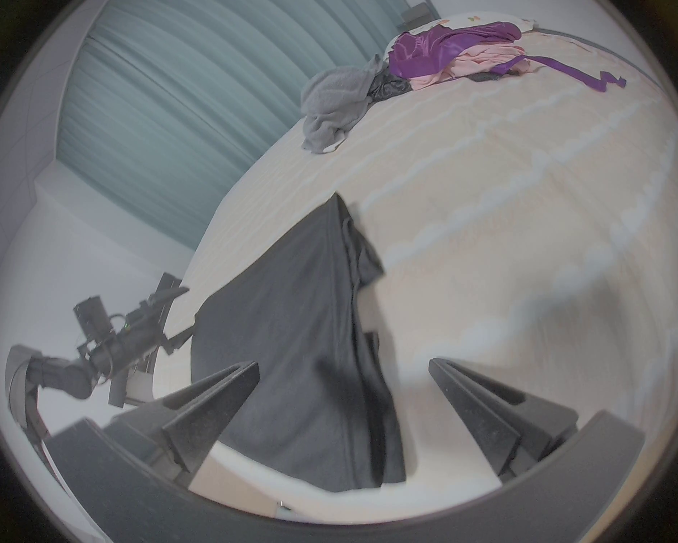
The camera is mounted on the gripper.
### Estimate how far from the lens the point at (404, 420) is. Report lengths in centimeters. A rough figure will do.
8 centimeters.

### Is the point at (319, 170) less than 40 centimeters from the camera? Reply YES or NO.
YES.

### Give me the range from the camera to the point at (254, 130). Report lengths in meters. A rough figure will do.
1.19 meters.

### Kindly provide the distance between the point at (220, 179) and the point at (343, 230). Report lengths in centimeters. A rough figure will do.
192 centimeters.

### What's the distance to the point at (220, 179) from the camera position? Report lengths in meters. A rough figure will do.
1.47 meters.

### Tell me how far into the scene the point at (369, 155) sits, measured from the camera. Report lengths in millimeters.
224 millimeters.

